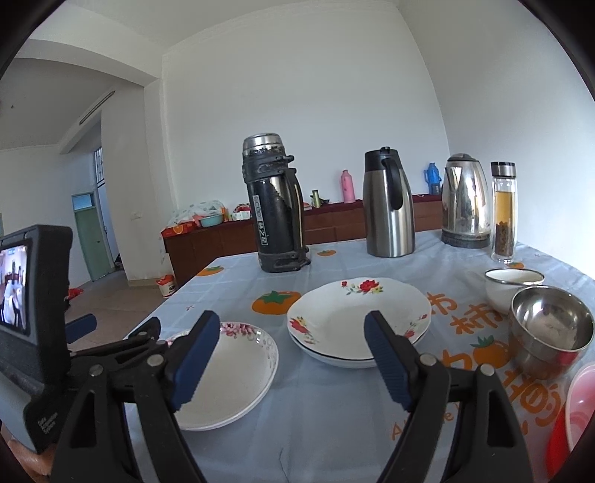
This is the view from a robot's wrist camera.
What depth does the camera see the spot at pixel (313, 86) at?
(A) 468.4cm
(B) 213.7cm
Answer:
B
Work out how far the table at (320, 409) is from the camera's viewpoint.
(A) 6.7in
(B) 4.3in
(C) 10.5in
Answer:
A
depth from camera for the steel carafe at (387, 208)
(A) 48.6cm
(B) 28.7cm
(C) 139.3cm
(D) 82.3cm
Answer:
A
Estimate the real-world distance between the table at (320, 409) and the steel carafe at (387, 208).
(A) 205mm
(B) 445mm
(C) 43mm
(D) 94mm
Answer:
B
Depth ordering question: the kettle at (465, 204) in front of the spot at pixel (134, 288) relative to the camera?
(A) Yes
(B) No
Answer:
A
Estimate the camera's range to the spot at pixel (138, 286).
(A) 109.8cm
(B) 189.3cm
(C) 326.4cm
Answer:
C
